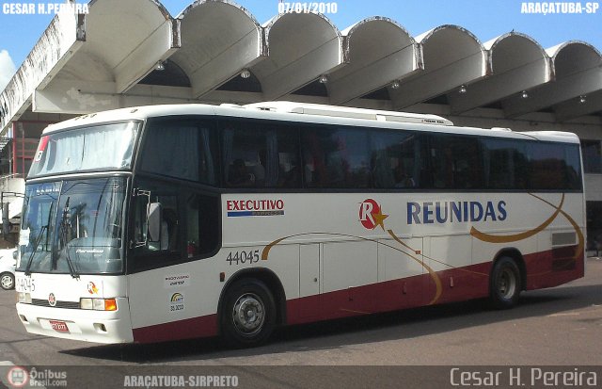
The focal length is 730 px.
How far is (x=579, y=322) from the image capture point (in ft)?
40.6

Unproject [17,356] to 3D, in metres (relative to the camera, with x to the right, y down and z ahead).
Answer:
(-3.73, 2.13, 9.66)

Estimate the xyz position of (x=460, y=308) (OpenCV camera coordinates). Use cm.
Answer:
(331, 236, 1523)

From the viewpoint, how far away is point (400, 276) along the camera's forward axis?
40.6 feet

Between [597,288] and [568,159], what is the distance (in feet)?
14.9

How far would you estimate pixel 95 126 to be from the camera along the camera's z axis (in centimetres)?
975

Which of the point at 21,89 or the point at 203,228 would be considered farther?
the point at 21,89

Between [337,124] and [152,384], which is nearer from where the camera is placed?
[152,384]

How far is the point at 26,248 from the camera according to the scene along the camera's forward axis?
32.5 ft

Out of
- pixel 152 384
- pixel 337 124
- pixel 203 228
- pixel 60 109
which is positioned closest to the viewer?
pixel 152 384

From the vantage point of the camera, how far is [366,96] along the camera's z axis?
1117 inches

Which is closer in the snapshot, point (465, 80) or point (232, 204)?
point (232, 204)

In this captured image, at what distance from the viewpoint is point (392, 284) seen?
12266mm

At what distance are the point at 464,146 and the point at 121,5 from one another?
1089cm

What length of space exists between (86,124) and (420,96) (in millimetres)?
19814

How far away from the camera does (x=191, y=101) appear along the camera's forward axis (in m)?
24.6

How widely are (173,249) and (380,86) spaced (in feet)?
55.6

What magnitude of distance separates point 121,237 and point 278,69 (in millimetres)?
16879

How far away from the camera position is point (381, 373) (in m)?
8.28

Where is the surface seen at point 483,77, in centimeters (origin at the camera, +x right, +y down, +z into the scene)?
(632, -405, 2552)

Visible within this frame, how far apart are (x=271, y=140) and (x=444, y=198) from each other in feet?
13.0

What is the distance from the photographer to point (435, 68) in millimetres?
27078

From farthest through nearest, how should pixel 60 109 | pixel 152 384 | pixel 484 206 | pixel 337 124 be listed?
pixel 60 109, pixel 484 206, pixel 337 124, pixel 152 384
